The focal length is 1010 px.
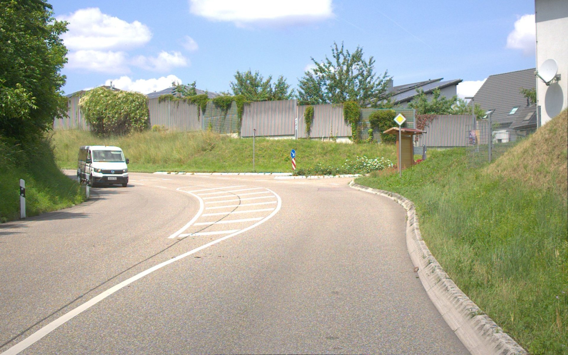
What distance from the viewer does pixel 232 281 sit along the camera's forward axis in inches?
499

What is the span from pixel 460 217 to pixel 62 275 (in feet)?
22.1

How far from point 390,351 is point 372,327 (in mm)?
1264

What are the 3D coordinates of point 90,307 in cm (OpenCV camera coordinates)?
(-195, 135, 1033)

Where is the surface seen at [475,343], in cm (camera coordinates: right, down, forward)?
(162, 141, 850)

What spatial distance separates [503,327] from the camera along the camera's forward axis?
27.6ft

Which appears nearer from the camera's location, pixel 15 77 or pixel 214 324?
pixel 214 324

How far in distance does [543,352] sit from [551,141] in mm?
15146

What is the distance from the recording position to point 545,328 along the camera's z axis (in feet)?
26.0

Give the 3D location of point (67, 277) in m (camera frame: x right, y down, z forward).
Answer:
(-2.72, 1.30, 12.89)

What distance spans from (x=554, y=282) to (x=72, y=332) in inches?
171

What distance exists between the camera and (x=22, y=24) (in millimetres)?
38210

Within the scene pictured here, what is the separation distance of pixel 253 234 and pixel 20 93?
1555 centimetres

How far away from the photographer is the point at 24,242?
59.9ft

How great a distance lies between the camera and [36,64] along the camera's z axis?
124 feet

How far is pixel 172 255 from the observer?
16.2m

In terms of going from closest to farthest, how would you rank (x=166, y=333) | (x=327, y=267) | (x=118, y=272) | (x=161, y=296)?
(x=166, y=333), (x=161, y=296), (x=118, y=272), (x=327, y=267)

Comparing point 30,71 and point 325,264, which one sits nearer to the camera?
point 325,264

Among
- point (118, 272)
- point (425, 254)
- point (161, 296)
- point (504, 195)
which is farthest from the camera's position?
point (504, 195)

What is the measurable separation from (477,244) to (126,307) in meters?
6.29

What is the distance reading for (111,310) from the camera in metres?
10.2

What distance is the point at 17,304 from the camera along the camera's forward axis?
34.4ft

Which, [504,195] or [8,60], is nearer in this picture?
[504,195]
